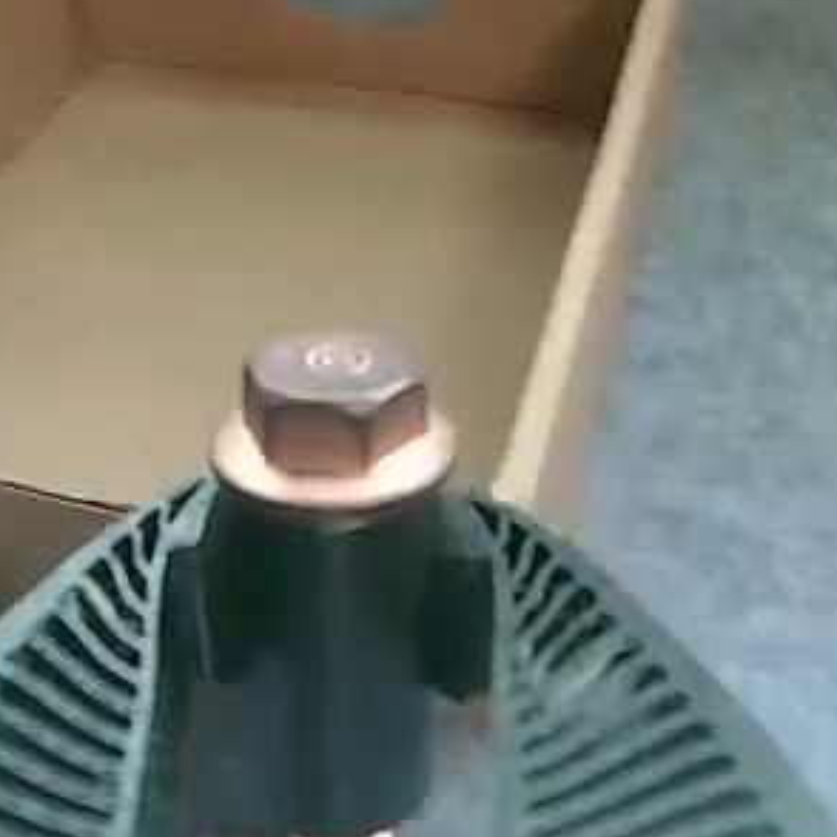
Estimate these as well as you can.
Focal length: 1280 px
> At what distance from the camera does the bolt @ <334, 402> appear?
Approximately 11 centimeters.
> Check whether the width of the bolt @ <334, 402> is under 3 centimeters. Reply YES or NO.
YES.
